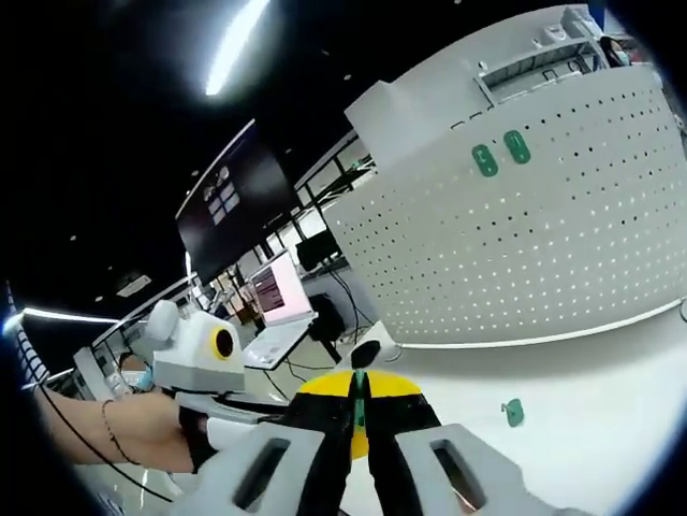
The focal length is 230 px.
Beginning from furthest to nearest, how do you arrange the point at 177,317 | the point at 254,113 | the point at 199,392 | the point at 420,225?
the point at 254,113 → the point at 420,225 → the point at 177,317 → the point at 199,392

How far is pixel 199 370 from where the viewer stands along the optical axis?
11.7 centimetres

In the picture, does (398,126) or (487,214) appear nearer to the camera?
(487,214)

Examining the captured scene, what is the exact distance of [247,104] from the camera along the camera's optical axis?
5.872ft

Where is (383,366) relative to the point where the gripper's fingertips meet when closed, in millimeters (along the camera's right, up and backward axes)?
(52, -185, -374)

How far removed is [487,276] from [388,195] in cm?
21.2

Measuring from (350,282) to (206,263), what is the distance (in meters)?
1.919

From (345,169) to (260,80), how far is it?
2.588 meters

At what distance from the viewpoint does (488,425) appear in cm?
22.0

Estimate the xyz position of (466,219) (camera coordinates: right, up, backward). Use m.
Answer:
(0.160, 0.066, -0.302)

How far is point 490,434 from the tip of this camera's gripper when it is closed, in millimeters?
257

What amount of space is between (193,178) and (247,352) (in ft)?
9.581

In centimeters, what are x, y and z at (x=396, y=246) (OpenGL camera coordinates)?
(7.1, 3.2, -40.8)

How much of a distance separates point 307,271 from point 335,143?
232.9cm

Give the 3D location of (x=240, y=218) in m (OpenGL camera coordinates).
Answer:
(-0.376, 0.149, -0.658)

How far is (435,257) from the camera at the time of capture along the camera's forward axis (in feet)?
1.204

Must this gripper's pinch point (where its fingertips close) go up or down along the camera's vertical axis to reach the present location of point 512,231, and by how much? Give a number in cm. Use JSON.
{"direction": "up", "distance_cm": 10.1}

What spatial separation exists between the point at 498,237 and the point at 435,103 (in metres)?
2.694

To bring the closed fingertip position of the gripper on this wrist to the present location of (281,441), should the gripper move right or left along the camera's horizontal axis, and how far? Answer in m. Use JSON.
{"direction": "left", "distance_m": 0.033}

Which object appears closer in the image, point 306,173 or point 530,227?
point 530,227

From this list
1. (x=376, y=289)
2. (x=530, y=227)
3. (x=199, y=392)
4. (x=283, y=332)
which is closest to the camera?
(x=199, y=392)

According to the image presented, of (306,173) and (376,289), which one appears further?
(306,173)

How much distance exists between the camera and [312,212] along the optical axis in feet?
16.219

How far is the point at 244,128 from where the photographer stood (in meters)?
0.560

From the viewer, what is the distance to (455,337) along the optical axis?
1.357 feet

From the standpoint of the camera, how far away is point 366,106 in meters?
2.495

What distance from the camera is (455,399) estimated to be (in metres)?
0.304
